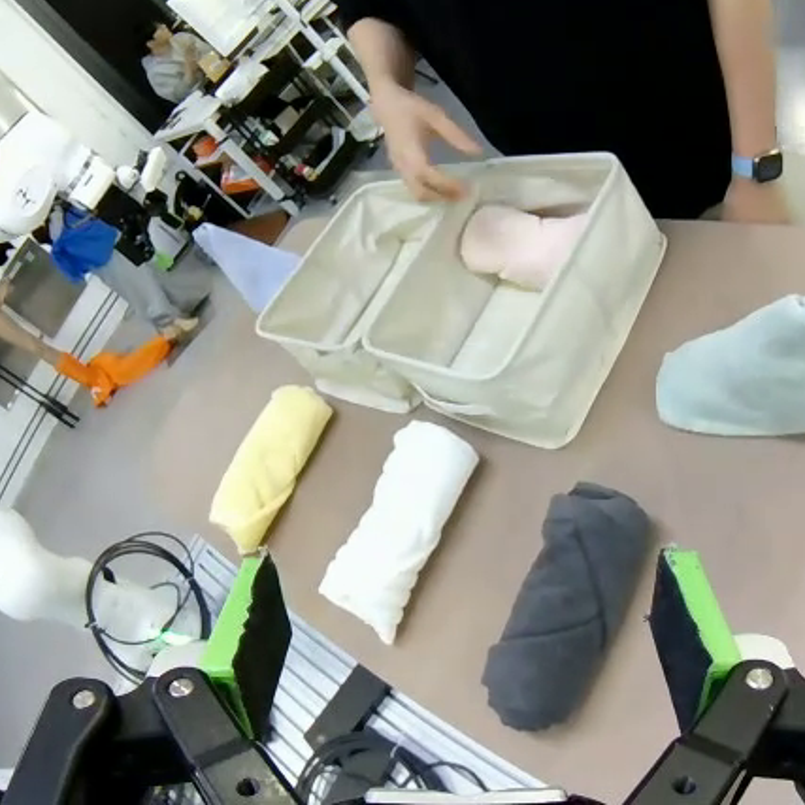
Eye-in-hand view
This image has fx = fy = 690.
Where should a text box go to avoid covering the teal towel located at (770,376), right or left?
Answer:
Left.
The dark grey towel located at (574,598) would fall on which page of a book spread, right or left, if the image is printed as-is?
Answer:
Right.
